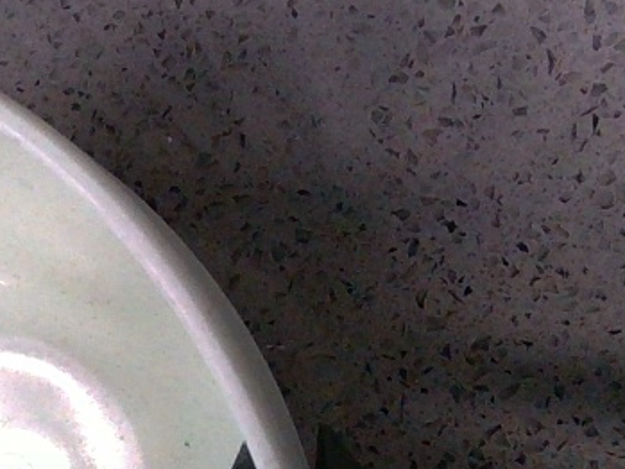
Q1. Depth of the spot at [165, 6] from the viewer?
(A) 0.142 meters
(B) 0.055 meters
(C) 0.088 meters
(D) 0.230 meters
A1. (A) 0.142 meters

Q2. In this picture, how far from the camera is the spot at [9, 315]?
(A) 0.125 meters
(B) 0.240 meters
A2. (A) 0.125 meters

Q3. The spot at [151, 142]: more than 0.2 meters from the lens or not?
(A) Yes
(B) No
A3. (B) No

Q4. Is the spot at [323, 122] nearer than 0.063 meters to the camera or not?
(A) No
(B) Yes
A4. (A) No

